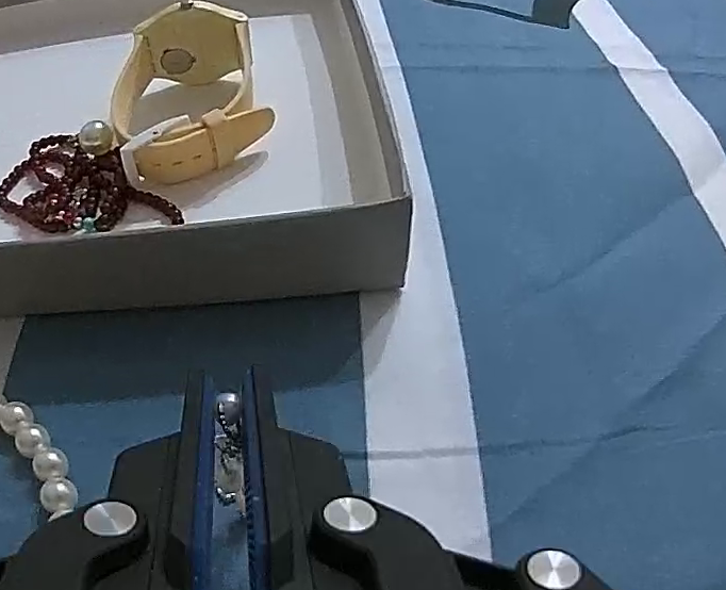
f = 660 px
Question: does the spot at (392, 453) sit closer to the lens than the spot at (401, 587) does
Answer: no

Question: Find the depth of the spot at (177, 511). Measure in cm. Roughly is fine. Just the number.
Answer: 8

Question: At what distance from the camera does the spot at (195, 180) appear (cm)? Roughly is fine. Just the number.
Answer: 22

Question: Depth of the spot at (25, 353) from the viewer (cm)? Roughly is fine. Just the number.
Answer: 18

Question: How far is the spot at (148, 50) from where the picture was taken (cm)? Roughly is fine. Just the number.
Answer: 24

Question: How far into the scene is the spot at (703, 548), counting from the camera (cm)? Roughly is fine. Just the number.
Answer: 14

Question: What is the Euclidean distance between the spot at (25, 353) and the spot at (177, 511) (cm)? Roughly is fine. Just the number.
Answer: 12

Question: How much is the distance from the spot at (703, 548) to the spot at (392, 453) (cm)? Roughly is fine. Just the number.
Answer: 9

